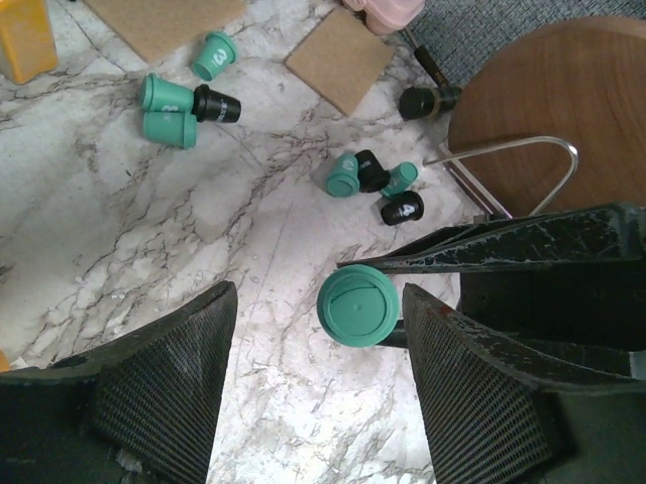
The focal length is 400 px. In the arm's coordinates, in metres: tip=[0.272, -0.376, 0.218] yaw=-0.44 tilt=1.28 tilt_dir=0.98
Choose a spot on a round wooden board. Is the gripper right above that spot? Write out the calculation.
Round wooden board: at (568, 81)
Where the gripper would land: (203, 348)
Offset right in the image ≈ 0.284 m
Offset up in the image ≈ 0.244 m
Image right, in the arm's axes = (cos(yaw), sin(yaw)) = (cos(-0.44), sin(-0.44)) = (0.905, -0.426)
Image up, in the arm's axes = (-sin(yaw), cos(yaw)) = (0.426, 0.905)
Move = offset right × image right + offset up × image up = 0.284 × (0.905, -0.426) + 0.244 × (0.426, 0.905) = (0.361, 0.100) m
Goal = tip + move = (0.272, -0.376) + (0.361, 0.100) = (0.633, -0.276) m
Length of the move = √(0.361² + 0.100²) = 0.375 m
Lined up (within 0.02 m)? 0.375 ≥ 0.02, so no
